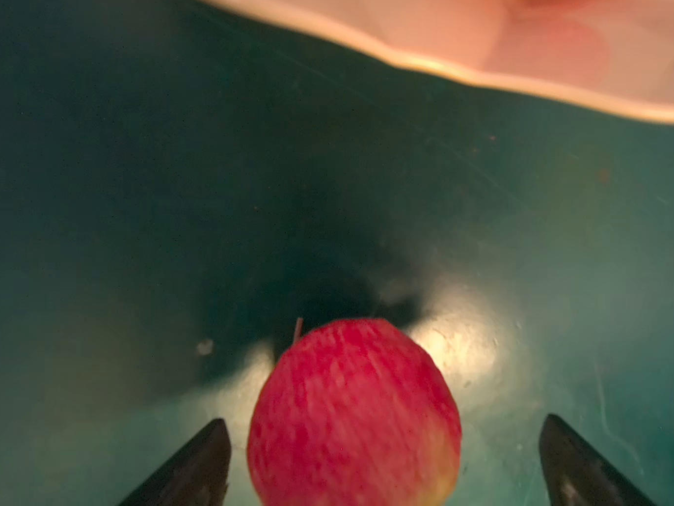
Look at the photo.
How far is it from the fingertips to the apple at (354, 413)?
It measures 1.8 centimeters.

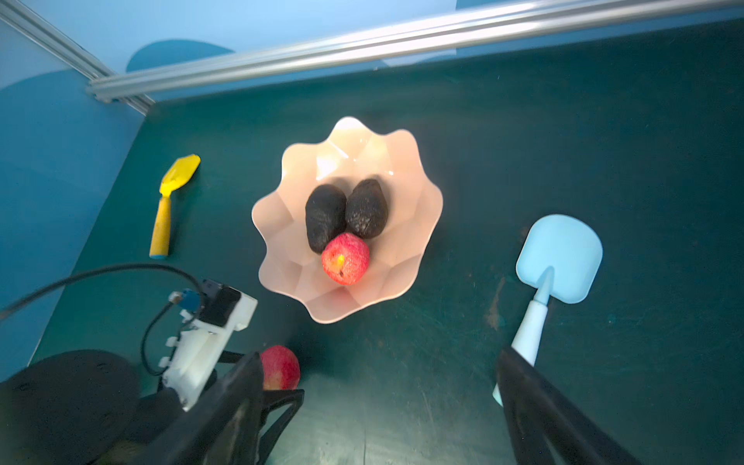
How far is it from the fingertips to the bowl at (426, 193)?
It measures 25.4 centimeters.

